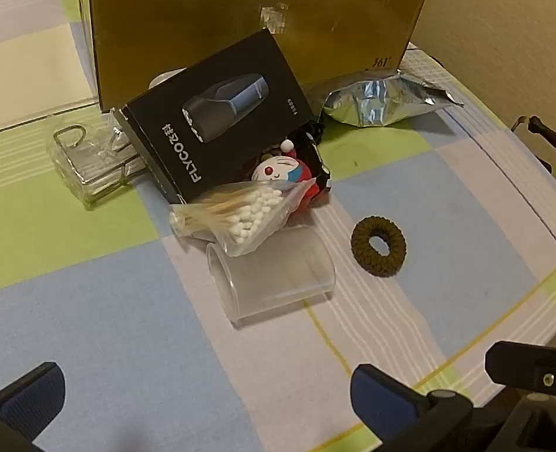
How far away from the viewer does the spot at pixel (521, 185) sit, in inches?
About 17.2in.
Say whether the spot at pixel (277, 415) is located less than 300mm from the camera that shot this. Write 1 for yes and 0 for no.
1
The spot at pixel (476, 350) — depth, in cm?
About 29.9cm.
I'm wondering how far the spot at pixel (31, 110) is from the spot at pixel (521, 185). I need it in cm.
About 51.5cm.
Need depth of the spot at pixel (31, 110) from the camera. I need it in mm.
About 357mm.
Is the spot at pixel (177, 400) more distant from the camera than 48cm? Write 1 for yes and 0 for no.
0
